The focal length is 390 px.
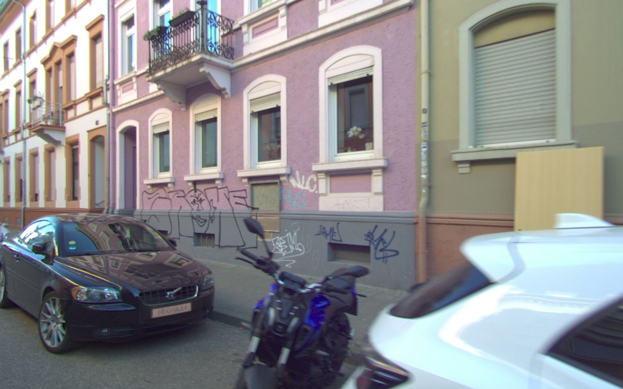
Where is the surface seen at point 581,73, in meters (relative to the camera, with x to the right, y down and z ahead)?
(3.09, -1.35, 4.61)

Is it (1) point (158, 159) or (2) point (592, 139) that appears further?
(1) point (158, 159)

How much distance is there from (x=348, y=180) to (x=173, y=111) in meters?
5.85

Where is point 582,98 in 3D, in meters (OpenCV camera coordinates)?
(3.12, -1.08, 4.64)

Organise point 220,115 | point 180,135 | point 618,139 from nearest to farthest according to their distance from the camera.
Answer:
point 618,139
point 220,115
point 180,135

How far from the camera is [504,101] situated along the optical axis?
17.4 ft

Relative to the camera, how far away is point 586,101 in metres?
4.59

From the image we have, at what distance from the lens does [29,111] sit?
19.2m

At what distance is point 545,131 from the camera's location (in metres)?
4.99

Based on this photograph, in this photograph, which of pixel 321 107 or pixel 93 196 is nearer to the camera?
pixel 321 107

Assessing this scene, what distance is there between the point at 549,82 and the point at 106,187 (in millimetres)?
12934

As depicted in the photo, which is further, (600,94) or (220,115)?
(220,115)

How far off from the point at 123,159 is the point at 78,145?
366 cm

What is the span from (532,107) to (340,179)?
9.95 ft

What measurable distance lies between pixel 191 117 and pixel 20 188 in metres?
17.2

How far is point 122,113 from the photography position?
12345 millimetres

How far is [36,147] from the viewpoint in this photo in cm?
1838

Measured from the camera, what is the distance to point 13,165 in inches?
833

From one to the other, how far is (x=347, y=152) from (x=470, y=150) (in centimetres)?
222

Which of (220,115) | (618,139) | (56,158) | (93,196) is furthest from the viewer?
(56,158)

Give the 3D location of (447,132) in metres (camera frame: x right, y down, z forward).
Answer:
(1.93, -0.85, 5.62)

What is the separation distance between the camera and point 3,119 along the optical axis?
2257cm

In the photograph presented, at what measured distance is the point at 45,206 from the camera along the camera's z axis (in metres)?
17.5
